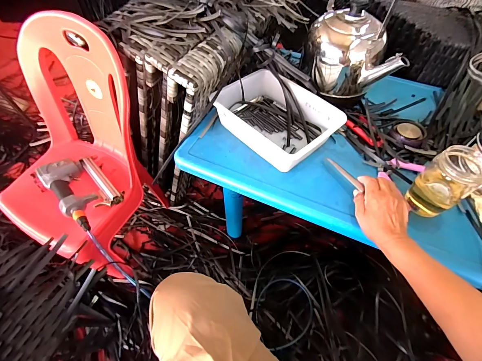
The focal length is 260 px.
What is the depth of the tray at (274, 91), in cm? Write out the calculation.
Endpoints: (232, 82), (316, 149)
Real size ≈ 26.3 cm
Apparent size = sqrt((316 - 232)^2 + (149 - 82)^2) = 107 px
Depth = focal length * real size / apparent size = 260 * 26.3 / 107 = 63.9 cm
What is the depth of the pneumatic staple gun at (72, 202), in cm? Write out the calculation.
Endpoints: (38, 167), (90, 230)
Real size ≈ 22.1 cm
Apparent size = sqrt((90 - 38)^2 + (230 - 167)^2) = 82 px
Depth = focal length * real size / apparent size = 260 * 22.1 / 82 = 70.1 cm
